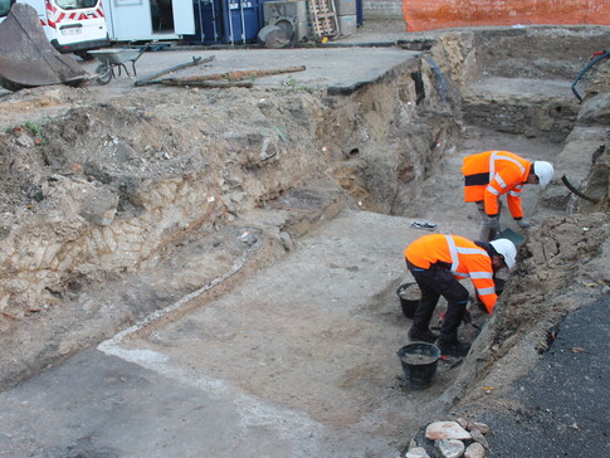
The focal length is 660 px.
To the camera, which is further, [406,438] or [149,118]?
[149,118]

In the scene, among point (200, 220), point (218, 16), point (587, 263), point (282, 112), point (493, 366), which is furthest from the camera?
point (218, 16)

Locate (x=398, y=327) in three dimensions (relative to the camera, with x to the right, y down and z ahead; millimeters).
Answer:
(913, 969, 6476)

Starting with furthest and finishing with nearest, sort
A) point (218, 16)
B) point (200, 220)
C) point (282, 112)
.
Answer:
point (218, 16) → point (282, 112) → point (200, 220)

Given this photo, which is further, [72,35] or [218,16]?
[218,16]

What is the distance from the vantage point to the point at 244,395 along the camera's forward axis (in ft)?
16.6

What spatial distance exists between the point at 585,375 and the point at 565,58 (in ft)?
51.5

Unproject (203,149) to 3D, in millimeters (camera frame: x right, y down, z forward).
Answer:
(-1273, -997, 8228)

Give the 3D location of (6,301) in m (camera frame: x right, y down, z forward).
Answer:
(-2.69, 0.65, 5.91)

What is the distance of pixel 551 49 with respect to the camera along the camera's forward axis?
17.5 m

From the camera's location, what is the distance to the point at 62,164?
696cm

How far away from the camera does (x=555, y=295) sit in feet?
14.5

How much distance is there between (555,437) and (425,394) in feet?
7.00

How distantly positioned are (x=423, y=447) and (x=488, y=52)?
16807 mm

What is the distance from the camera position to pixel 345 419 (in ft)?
15.7

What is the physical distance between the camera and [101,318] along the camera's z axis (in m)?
6.14

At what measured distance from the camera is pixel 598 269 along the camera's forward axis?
4.63m

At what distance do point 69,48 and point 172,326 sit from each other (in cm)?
991

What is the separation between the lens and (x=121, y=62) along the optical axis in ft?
37.7

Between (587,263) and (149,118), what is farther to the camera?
(149,118)

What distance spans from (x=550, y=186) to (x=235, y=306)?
5.19 m

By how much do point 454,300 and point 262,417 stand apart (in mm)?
2028

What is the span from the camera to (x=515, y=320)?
442 centimetres
